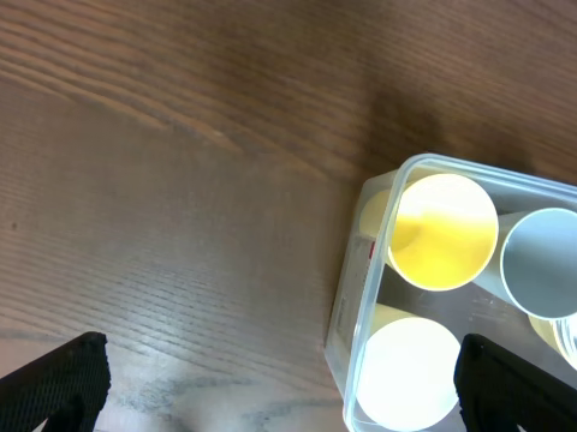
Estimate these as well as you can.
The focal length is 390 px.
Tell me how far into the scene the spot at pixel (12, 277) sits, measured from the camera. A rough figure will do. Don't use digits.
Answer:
Two hundred ninety-five millimetres.
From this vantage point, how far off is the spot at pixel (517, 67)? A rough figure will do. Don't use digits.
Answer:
Three hundred fifty-three millimetres.
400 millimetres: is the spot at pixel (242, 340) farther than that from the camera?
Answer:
No.
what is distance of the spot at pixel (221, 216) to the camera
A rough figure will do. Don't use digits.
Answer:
Three hundred eighteen millimetres.
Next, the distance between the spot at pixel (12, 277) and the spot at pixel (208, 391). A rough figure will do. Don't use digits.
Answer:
One hundred eighty millimetres.
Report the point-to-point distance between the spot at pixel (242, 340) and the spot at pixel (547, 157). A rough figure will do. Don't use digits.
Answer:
Three hundred twenty millimetres.
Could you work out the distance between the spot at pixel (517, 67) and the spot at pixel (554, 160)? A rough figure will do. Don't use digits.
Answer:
Ninety-one millimetres.
